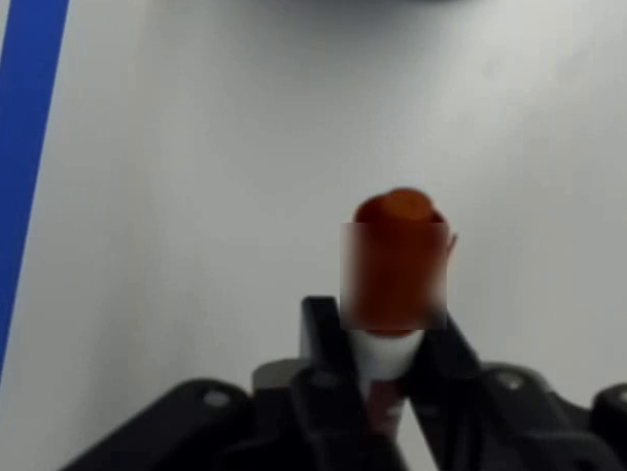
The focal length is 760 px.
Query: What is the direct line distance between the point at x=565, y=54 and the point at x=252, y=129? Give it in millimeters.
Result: Approx. 129 millimeters
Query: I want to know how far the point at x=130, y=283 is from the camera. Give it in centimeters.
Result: Approx. 31.4 centimeters
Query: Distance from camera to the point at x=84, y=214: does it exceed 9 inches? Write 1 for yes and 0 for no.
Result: 1
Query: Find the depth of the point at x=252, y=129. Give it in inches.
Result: Approx. 12.3 inches
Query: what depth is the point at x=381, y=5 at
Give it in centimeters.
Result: Approx. 31.4 centimeters
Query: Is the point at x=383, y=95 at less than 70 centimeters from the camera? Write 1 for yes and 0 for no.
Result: 1
